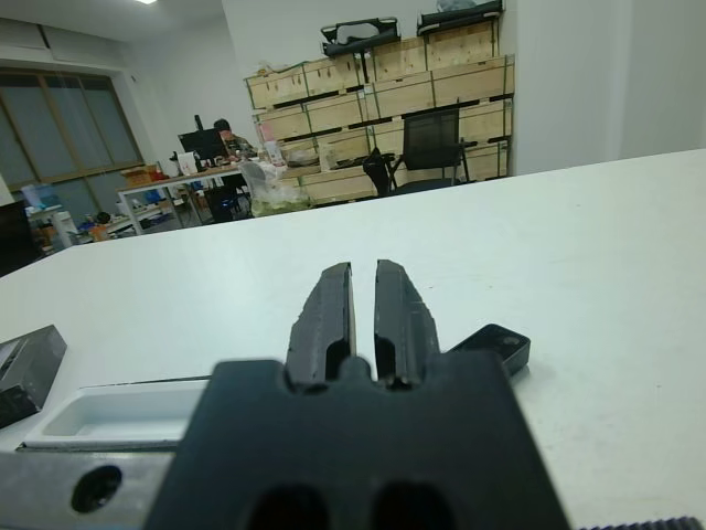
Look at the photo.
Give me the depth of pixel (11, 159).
3.42 metres
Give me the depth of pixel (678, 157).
0.53 metres
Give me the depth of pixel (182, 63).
4.21 metres
